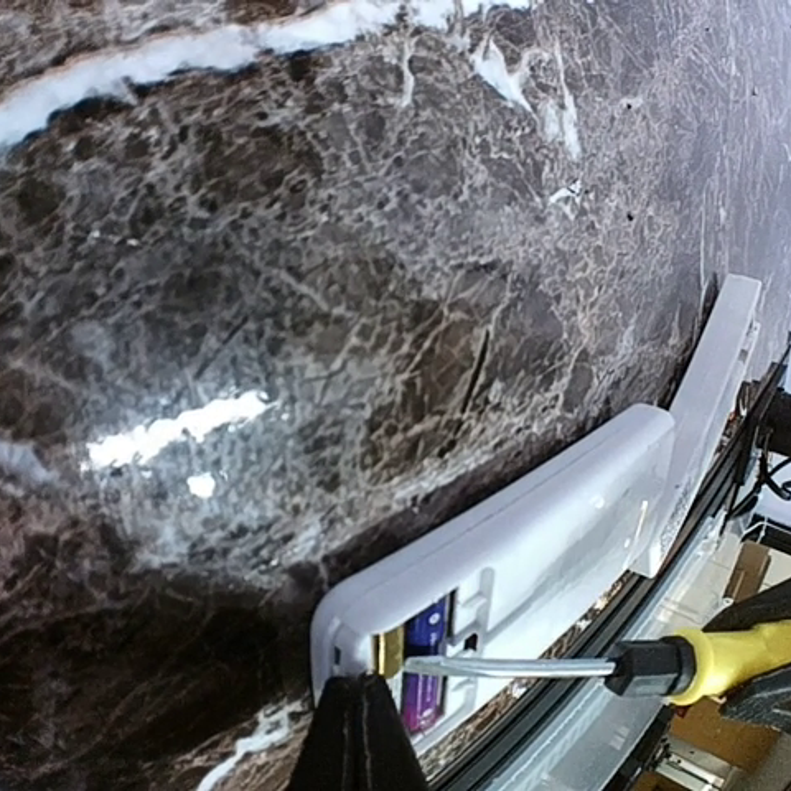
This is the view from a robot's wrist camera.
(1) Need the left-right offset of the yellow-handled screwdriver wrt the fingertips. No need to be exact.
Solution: right by 0.07 meters
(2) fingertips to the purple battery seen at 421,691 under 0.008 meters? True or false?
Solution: false
